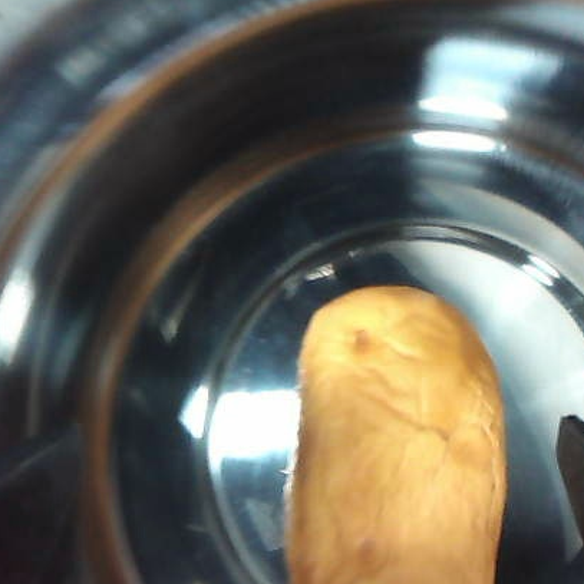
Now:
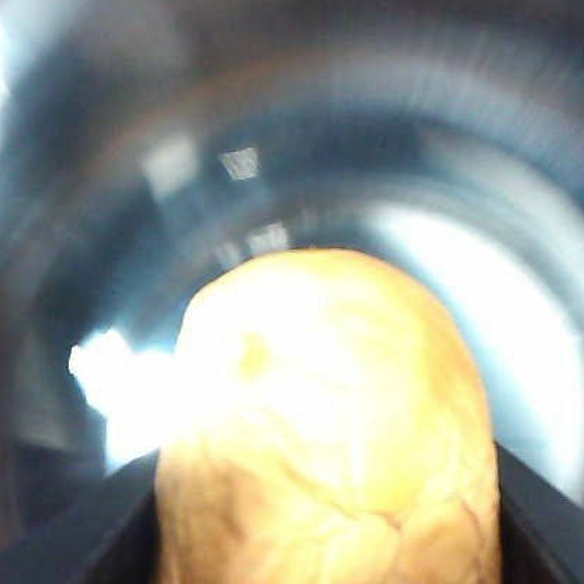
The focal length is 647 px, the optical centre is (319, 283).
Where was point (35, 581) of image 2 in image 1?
on the gripper
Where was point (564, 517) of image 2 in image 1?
on the gripper
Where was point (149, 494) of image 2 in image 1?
on the gripper
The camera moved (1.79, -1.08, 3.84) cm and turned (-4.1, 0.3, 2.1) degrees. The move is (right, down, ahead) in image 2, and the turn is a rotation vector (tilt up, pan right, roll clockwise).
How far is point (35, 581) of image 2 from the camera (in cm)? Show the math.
In image 1: it moves with the camera, so can't triangulate
Depth by eye: about 7.2 cm
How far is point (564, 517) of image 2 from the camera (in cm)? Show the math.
In image 1: it moves with the camera, so can't triangulate
Depth by eye: about 8.6 cm
